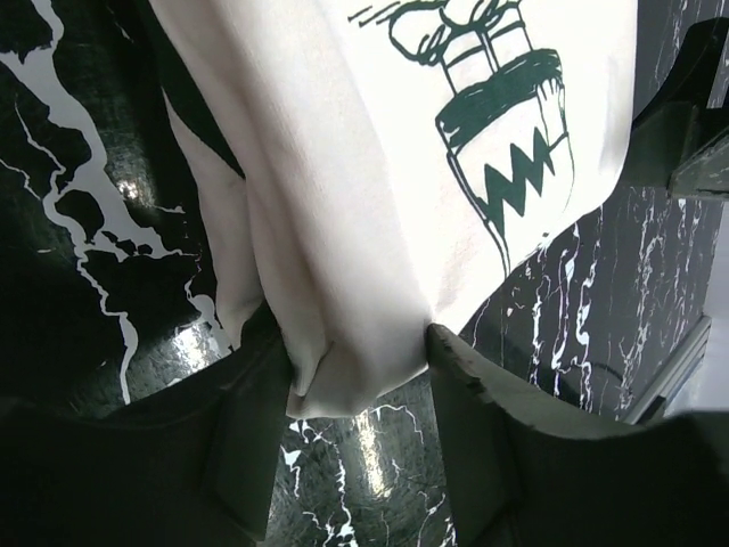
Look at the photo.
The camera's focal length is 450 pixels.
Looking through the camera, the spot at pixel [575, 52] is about 20 cm away.
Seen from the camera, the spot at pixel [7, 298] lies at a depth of 12 cm.
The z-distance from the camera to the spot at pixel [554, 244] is 31 cm.
